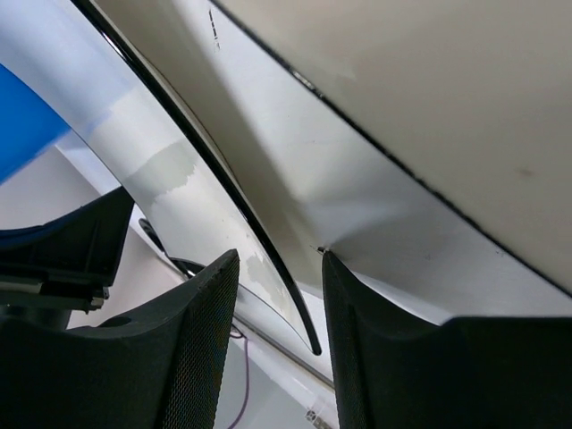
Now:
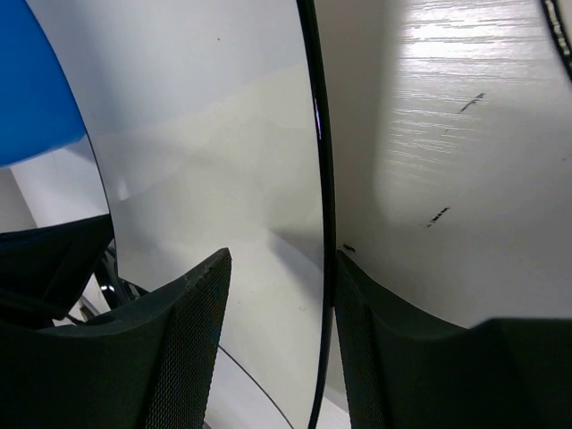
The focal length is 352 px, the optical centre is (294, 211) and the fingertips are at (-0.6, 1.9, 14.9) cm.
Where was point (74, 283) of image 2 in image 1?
[112, 253]
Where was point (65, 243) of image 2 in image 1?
[94, 219]
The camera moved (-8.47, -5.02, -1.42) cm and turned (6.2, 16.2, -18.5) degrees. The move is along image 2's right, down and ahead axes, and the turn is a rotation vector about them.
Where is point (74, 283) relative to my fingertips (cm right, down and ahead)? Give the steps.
Same point in image 1: (112, 253)
Lens distortion: small
Without the rotation = (112, 253) rotated by (-6.2, -16.2, 18.5) degrees = (-54, 212)
Parallax in x = -54 - 74 = -128 px
Pixels from centre = -54 - 294 = -348 px
Depth = (focal length * move right - pixels from centre * move ahead) / parallax = (352 * (-8.47) - (-348) * (-1.42)) / (-128) = (-2981.44 - 494.16) / (-128) = -3475.6 / (-128) = 27.2 cm
Right of the camera ≈ -17.2 cm
Down from the camera ≈ 5.6 cm
From the fingertips = (right, down, depth) - fingertips = (-17.2, 5.6, 27.2) - (-0.6, 1.9, 14.9) = (-16.6, 3.7, 12.3) cm
Between the fingers? no
